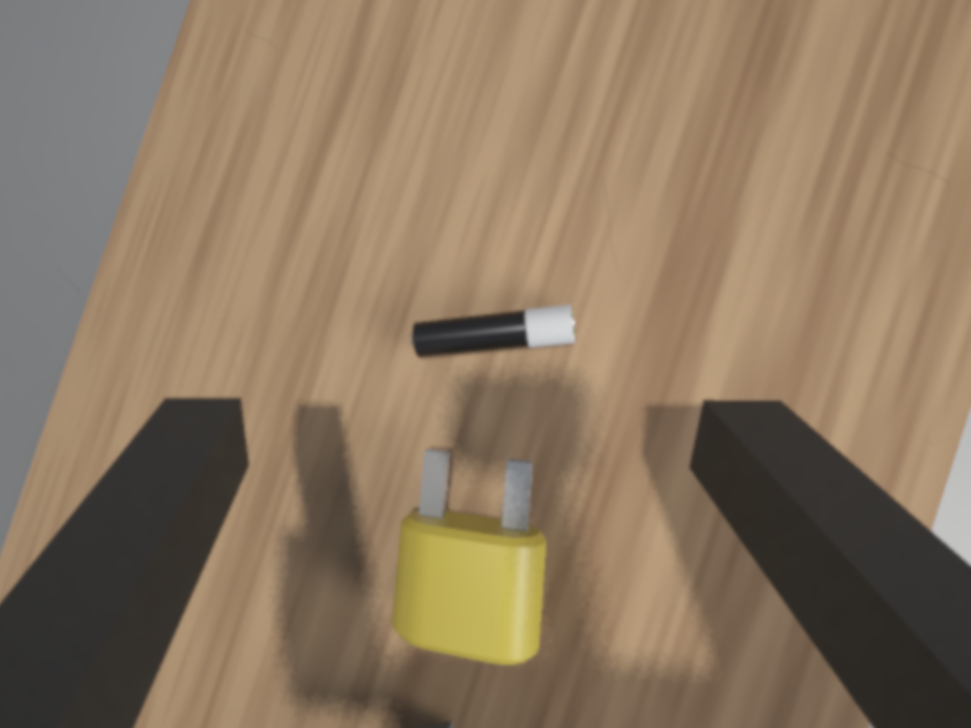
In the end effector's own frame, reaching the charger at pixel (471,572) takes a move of 0.4 cm right, 4.9 cm down and 1.5 cm forward.
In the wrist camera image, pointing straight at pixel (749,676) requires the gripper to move down.
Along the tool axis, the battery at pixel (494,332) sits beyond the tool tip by 5.3 cm.
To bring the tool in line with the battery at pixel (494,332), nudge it right.
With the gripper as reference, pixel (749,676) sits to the right.
